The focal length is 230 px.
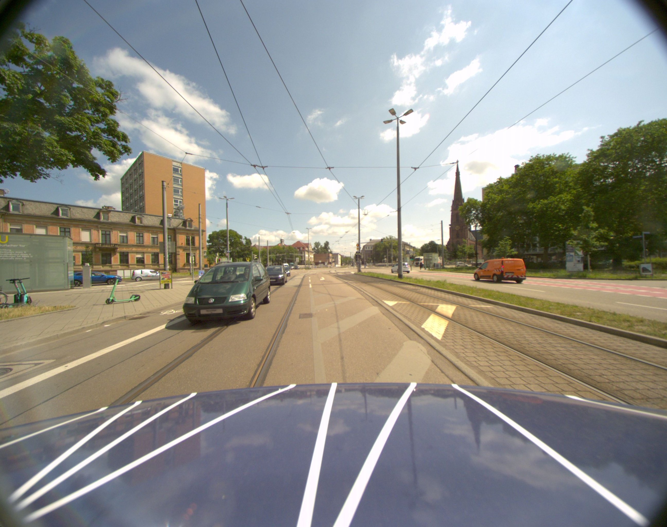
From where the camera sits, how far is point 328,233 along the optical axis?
29.2m

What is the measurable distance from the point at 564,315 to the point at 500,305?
175cm

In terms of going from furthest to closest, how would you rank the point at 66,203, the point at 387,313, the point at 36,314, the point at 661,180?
the point at 66,203, the point at 661,180, the point at 36,314, the point at 387,313

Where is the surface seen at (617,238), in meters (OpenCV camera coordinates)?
(38.25, -3.71, 31.63)

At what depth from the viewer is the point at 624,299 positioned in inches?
405

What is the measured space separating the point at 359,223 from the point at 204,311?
38.6 m

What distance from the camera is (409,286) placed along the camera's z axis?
16.2 meters

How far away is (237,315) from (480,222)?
56733 millimetres

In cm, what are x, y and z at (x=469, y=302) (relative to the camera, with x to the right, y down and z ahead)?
(546, 148, 947)

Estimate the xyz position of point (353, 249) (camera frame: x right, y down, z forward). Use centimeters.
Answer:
(293, -264, 3688)

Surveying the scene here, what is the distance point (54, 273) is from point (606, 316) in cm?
3060

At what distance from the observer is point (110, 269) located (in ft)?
153

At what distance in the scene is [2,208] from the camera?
37.8 metres

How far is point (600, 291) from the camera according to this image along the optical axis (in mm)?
12957

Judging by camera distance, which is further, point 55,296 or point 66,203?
point 66,203

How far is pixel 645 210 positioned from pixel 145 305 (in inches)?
1984

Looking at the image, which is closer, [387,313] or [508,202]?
[387,313]

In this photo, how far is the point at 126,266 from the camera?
160 feet

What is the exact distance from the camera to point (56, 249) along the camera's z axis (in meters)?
17.4

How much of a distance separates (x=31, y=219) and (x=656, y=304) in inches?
2800

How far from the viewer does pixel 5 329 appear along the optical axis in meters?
6.75

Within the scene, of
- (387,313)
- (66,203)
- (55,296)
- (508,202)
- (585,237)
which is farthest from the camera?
(66,203)

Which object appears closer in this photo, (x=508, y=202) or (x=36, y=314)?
(x=36, y=314)
